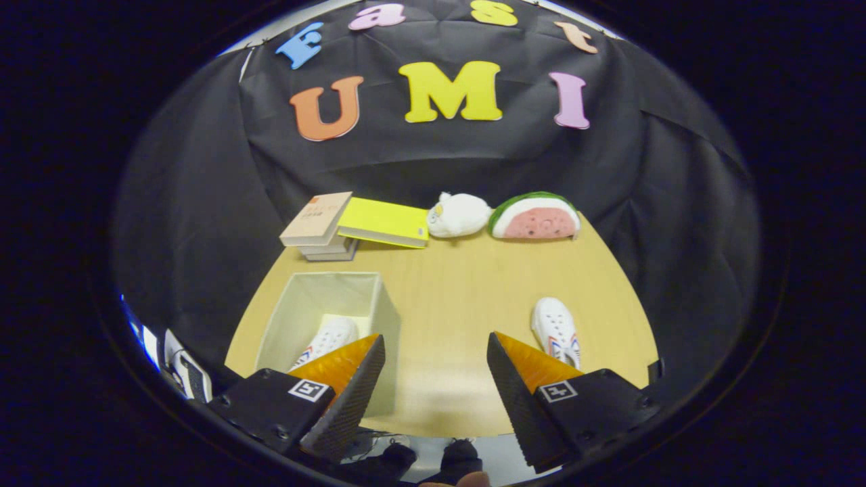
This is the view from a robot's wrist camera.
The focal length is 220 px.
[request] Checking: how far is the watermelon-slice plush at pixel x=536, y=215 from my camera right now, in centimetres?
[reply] 56.7
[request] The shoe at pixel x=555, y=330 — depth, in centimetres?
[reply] 34.2
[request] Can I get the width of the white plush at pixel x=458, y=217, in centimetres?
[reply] 17.8
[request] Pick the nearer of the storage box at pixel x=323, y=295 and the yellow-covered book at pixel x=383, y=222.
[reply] storage box
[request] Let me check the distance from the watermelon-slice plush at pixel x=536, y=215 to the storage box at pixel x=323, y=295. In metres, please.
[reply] 0.590
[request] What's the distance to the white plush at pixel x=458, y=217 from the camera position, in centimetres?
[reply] 60.8
